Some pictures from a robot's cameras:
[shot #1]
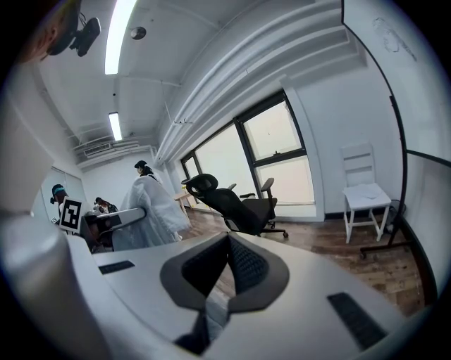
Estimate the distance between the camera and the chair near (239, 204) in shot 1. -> The chair near (239, 204) in shot 1 sits about 0.76 meters away.
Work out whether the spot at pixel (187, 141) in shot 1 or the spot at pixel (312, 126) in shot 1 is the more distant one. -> The spot at pixel (187, 141) in shot 1 is further away.
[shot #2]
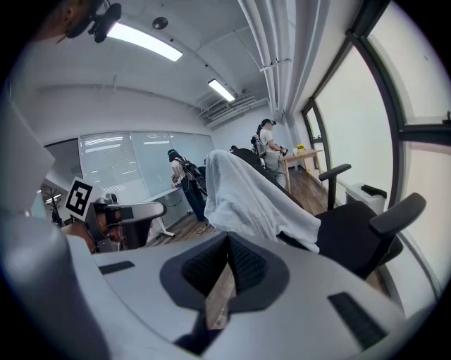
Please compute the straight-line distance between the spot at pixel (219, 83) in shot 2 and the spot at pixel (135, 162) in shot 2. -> About 2.59 meters apart.
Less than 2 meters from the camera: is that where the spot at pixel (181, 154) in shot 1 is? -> No
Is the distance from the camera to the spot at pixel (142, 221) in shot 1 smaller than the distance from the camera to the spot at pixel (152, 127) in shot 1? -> Yes
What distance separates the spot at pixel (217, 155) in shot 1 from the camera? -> The spot at pixel (217, 155) in shot 1 sits about 2.35 meters away.
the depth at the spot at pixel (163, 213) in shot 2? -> About 0.17 meters.
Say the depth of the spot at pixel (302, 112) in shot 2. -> Maybe 2.20 meters.
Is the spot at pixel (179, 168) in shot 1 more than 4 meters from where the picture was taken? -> No
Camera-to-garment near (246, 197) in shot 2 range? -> Approximately 0.29 meters.
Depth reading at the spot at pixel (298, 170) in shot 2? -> Estimated at 3.28 meters.
